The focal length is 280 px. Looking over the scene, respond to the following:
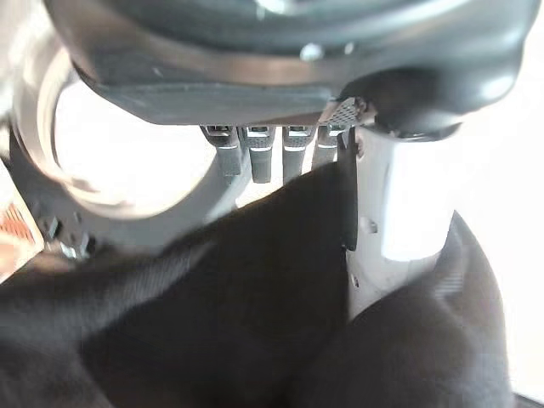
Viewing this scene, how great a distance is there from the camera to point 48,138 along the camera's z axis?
1.422 feet

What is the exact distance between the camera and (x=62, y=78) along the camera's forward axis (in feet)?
1.39

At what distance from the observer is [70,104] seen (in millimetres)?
453

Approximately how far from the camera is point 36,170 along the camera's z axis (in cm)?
38.6

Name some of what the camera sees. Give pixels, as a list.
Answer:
- cloth (256, 307)

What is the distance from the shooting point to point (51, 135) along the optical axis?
444 mm

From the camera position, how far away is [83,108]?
456 mm

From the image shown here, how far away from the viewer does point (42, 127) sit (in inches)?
16.54

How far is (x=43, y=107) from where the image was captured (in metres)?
0.42
